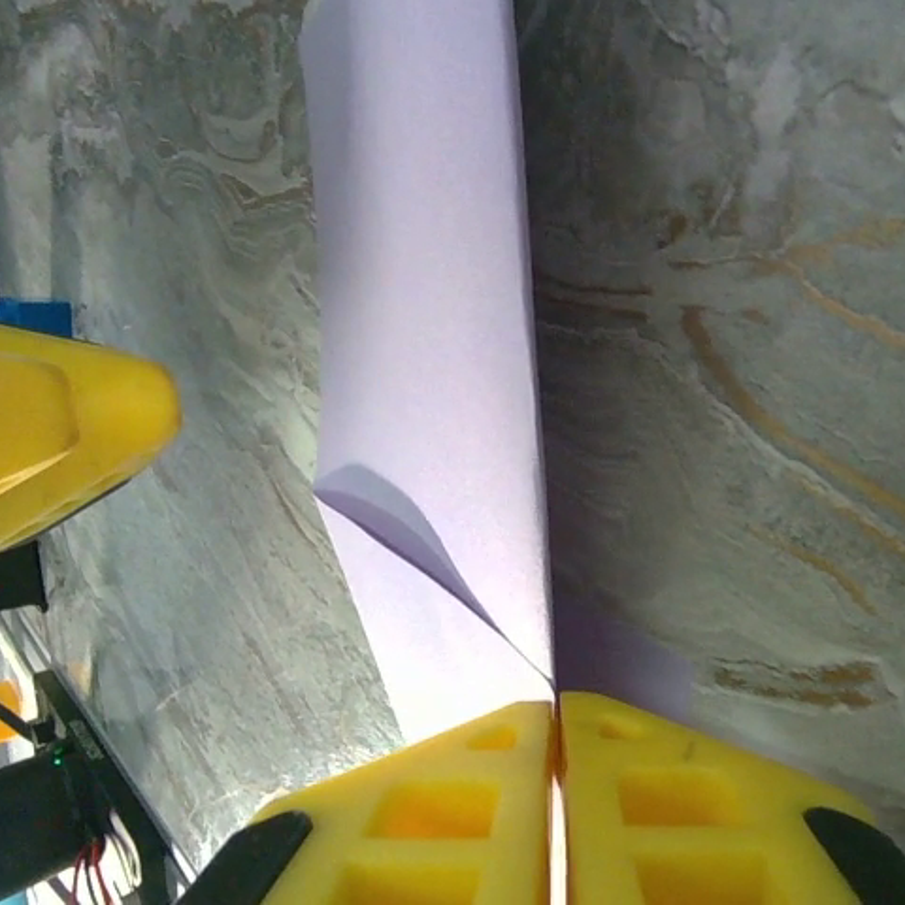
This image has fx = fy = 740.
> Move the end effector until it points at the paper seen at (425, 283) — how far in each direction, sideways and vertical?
23 millimeters to the left, 43 millimeters up
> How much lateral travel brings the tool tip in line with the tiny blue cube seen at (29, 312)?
219 millimeters to the left
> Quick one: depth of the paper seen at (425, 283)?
roughly 133 millimeters
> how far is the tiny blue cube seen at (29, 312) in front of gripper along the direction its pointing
roughly 234 millimeters
